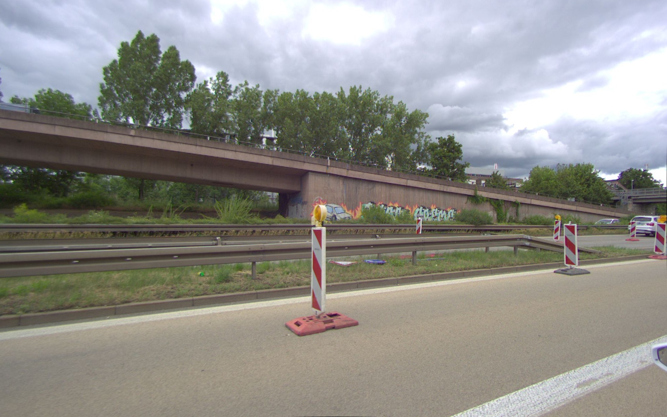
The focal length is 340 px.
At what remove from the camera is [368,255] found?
8.84 m

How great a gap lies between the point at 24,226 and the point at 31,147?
16.5m

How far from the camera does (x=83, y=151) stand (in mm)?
26003

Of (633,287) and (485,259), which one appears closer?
(633,287)

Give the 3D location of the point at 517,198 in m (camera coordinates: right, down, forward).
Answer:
(23.19, -1.51, 43.71)

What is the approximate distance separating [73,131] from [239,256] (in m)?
24.9

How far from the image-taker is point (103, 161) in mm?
26428

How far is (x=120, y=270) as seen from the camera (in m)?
6.11

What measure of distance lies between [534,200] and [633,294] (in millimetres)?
44062

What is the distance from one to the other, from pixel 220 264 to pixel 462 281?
5.03m

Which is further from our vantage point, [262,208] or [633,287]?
[262,208]

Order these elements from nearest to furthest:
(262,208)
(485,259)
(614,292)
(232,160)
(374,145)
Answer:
1. (614,292)
2. (485,259)
3. (232,160)
4. (262,208)
5. (374,145)

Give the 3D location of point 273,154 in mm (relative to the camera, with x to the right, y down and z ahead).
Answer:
(-5372, -4662, 29542)

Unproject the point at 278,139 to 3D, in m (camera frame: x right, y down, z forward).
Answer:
(-8.63, -10.44, 51.63)

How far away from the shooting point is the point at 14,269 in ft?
15.1

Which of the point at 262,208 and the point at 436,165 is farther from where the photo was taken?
the point at 436,165

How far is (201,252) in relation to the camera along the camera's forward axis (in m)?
5.89

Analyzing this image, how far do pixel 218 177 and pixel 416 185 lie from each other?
20.3 meters

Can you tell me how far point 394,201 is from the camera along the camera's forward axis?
3558cm

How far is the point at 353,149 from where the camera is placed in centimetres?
5638

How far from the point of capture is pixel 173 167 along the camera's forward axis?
28431mm

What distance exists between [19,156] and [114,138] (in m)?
7.08

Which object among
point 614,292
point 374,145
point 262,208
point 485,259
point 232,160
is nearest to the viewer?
point 614,292
